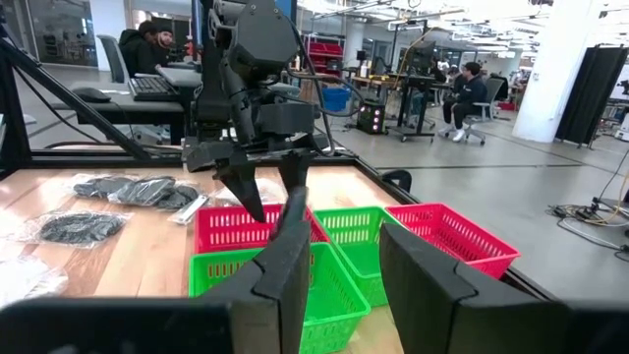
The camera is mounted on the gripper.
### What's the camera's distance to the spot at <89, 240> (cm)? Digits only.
42.0

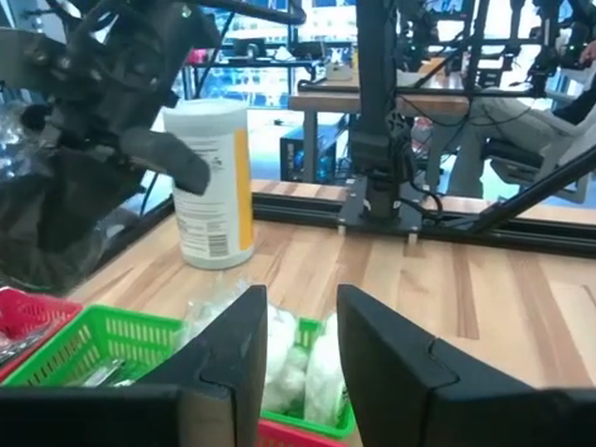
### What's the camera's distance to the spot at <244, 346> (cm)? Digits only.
6.9

